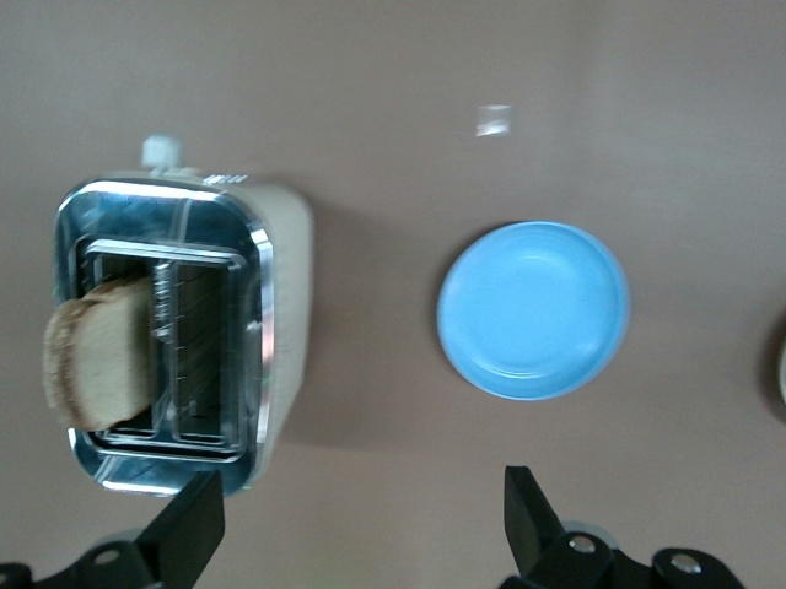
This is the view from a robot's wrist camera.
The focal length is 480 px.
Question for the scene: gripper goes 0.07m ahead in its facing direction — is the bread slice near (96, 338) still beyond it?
yes
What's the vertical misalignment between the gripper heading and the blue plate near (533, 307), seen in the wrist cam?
up by 0.022m
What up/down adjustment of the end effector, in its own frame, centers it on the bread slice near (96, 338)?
up by 0.024m
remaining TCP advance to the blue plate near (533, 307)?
0.362m
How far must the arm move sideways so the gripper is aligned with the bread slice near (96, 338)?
left by 0.187m
